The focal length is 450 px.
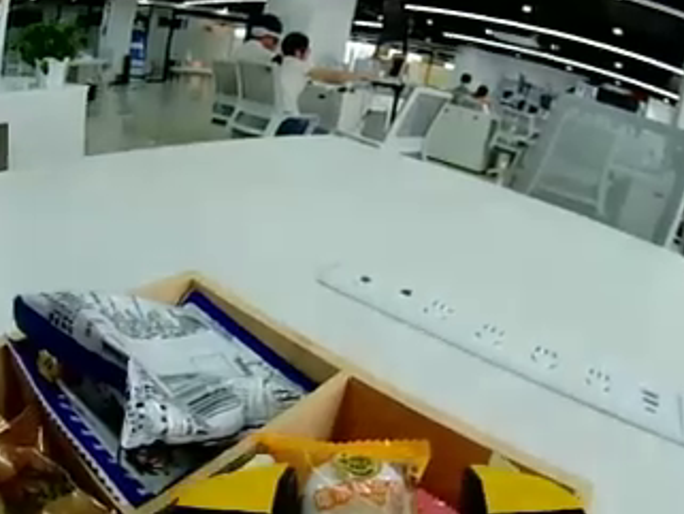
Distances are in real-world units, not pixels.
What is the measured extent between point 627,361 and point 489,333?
12.0cm

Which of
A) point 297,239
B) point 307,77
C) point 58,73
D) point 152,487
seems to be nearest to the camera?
point 152,487

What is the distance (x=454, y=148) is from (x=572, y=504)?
5258mm

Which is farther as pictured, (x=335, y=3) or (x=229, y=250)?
(x=335, y=3)

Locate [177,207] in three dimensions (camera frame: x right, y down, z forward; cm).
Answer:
(-16.5, -4.9, 43.0)

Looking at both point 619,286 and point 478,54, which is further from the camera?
point 478,54

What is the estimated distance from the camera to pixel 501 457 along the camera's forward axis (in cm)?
13.4

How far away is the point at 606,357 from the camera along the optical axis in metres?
0.290

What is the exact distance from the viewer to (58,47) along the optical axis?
4.913 feet

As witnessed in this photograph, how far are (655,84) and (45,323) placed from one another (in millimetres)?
6242

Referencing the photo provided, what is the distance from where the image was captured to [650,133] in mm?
877

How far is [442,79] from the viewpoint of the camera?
4.839 meters

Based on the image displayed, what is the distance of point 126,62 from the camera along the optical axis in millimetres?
4751

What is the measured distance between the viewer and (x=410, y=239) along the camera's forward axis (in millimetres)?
453

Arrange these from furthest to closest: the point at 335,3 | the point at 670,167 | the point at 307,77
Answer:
1. the point at 335,3
2. the point at 307,77
3. the point at 670,167

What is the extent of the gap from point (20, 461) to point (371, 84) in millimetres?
3689

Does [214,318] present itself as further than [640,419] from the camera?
No

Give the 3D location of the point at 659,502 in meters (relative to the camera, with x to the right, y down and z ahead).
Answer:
(0.159, 0.126, 0.161)

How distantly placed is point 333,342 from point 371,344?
0.024m

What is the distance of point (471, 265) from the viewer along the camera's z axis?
0.418 metres

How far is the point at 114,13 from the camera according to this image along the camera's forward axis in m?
4.452

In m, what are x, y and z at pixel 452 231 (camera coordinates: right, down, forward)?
(0.127, -0.030, 0.506)

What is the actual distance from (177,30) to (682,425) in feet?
19.022
